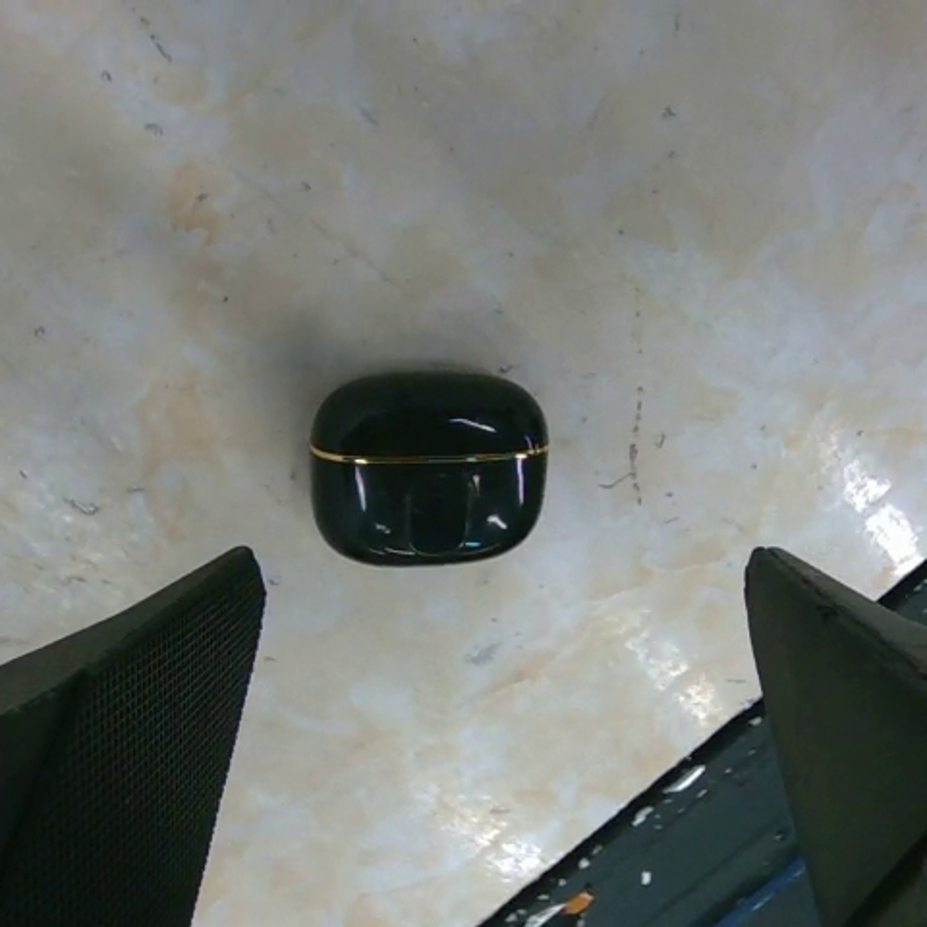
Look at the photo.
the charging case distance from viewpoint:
17.9 cm
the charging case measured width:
5.2 cm
